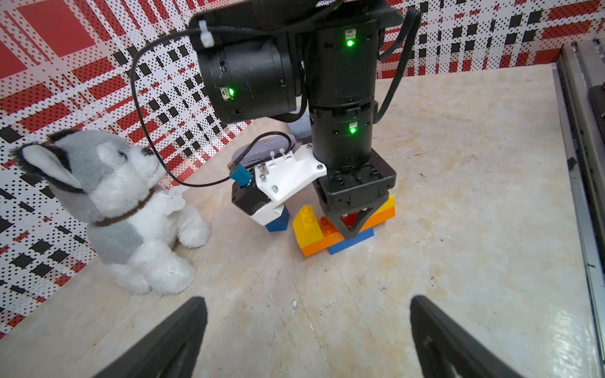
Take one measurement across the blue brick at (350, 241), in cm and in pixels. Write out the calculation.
Actual span ≈ 6.4 cm
Opposite edges: (329, 251), (373, 231)
Apparent span = √((373 − 329)² + (251 − 231)²) = 48 px
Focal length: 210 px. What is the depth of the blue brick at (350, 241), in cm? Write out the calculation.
Depth = focal length × actual span / apparent span = 210 × 6.4 / 48 = 28.0 cm
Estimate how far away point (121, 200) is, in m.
0.26
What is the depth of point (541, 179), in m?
0.27
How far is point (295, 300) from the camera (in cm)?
26.0
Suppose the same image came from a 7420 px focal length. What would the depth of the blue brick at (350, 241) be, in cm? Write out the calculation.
Depth = focal length × actual span / apparent span = 7420 × 6.4 / 48 = 989.3 cm
